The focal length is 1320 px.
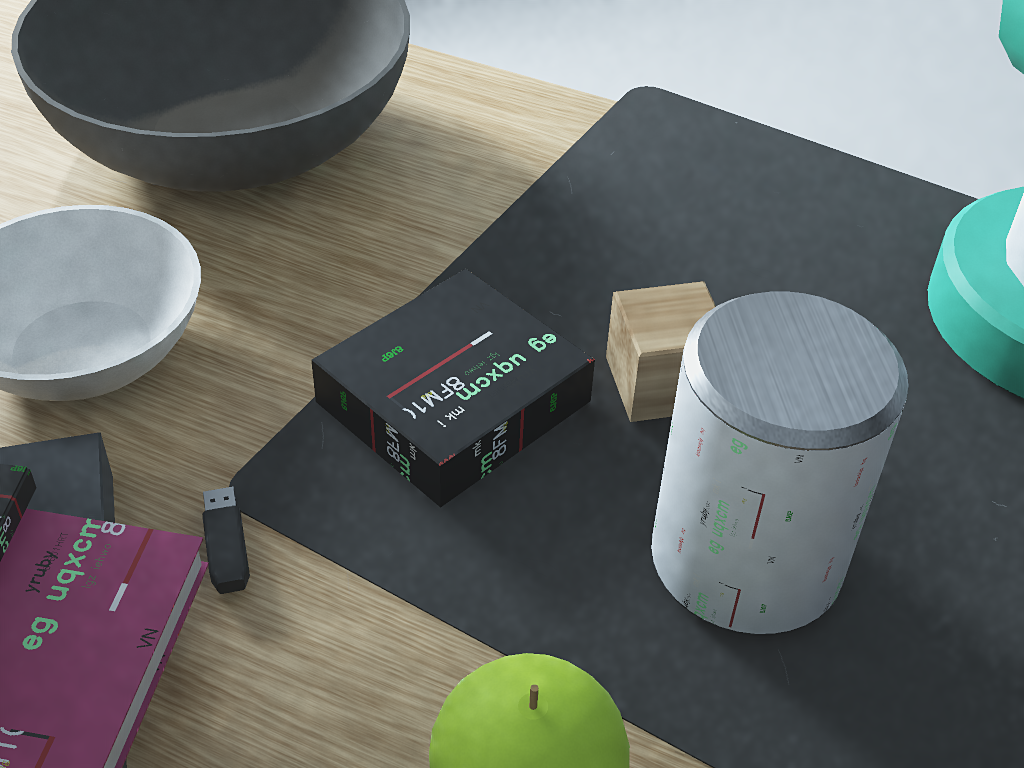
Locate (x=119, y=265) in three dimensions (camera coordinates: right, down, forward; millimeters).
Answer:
(-179, -54, 603)

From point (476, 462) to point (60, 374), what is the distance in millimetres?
168

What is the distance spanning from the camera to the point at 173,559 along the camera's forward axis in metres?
0.45

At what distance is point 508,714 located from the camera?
39.9cm

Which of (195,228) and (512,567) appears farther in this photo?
(195,228)

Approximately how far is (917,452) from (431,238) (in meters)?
0.25

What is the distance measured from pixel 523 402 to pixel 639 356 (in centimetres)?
5.1

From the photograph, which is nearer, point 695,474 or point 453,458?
point 695,474

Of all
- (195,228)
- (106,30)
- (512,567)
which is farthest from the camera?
(106,30)

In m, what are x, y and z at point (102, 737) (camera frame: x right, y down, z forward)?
(-0.126, 0.108, 0.406)

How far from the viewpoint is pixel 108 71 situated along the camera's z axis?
0.71 metres

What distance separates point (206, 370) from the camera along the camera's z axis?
1.903 feet

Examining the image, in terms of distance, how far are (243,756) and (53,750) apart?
0.227 ft

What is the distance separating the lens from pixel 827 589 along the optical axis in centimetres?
47.7

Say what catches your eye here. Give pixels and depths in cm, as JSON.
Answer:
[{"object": "bowl", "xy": [211, 82], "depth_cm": 73.2}]

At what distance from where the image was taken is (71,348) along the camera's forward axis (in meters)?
0.58

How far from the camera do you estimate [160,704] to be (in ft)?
1.52

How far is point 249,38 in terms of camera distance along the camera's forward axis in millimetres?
743
